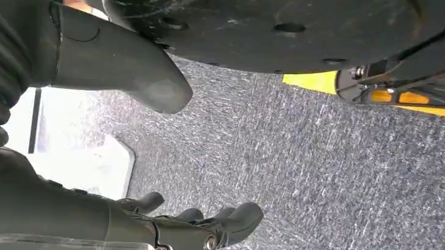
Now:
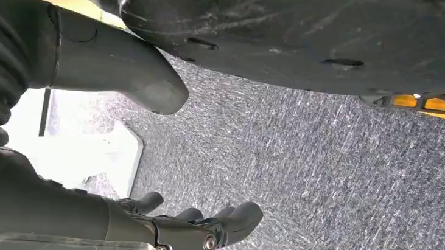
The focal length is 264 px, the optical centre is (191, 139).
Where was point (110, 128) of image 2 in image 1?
[100, 142]
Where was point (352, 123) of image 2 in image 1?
[335, 121]
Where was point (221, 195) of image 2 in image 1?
[214, 201]
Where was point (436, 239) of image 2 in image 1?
[421, 226]
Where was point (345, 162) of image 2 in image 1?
[331, 159]
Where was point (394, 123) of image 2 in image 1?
[373, 119]
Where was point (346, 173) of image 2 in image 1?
[333, 169]
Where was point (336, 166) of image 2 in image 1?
[323, 163]
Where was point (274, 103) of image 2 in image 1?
[260, 107]
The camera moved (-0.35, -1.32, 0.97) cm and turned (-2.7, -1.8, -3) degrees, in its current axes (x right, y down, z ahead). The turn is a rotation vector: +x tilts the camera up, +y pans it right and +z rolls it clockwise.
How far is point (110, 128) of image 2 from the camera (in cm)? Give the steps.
Match in image 1: (100, 142)
Lens distortion: small
Without the rotation = (100, 142) rotated by (2.7, 1.8, 3) degrees = (109, 125)
Disparity in y = 125 - 128 = -3 px, too small to triangulate
Depth by eye ≈ 116.8 cm
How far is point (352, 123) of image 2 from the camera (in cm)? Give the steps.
Match in image 1: (335, 121)
Lens distortion: small
Without the rotation = (335, 121) rotated by (2.7, 1.8, 3) degrees = (348, 116)
Disparity in y = 116 - 123 = -7 px, too small to triangulate
Depth by eye ≈ 47.0 cm
